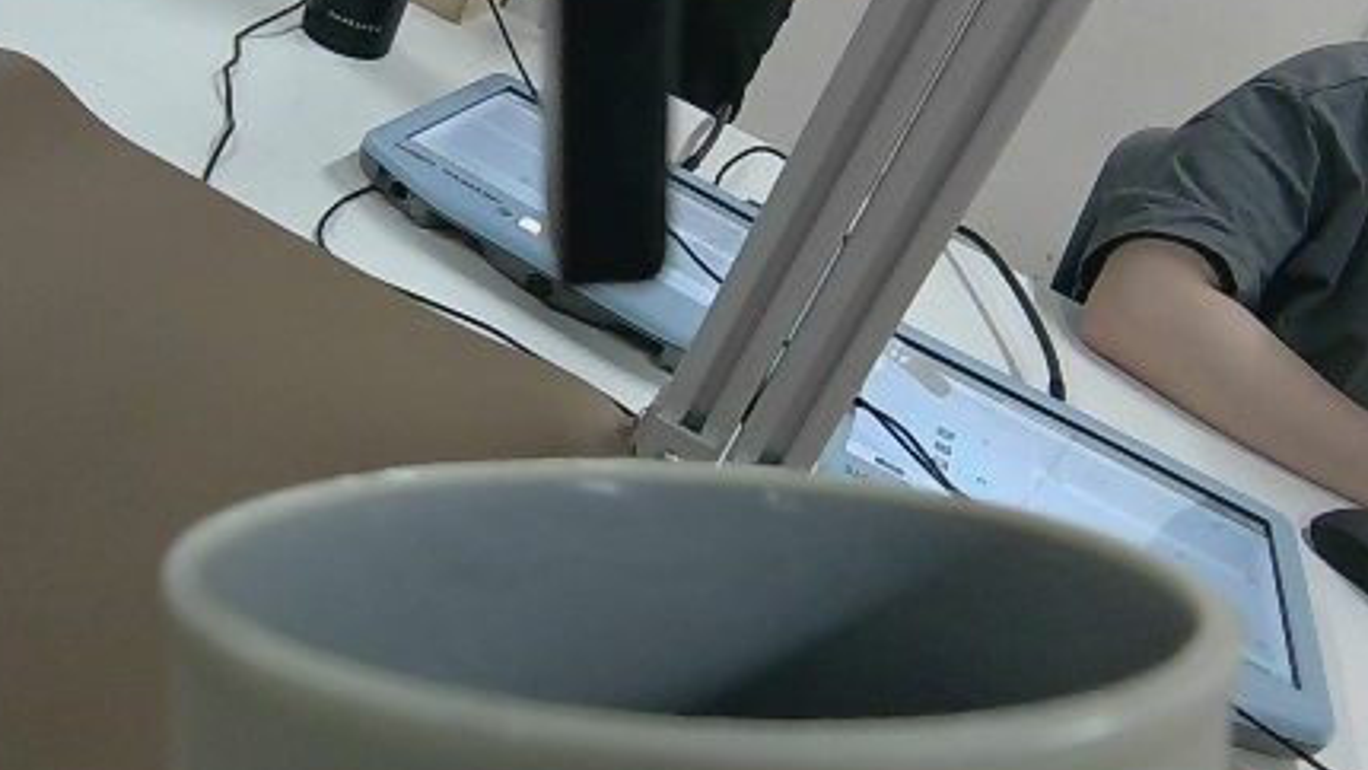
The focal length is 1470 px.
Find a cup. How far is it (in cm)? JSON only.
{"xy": [609, 736], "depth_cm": 8.8}
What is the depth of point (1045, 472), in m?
0.864
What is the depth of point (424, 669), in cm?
15.2
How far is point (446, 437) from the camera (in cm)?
54.8
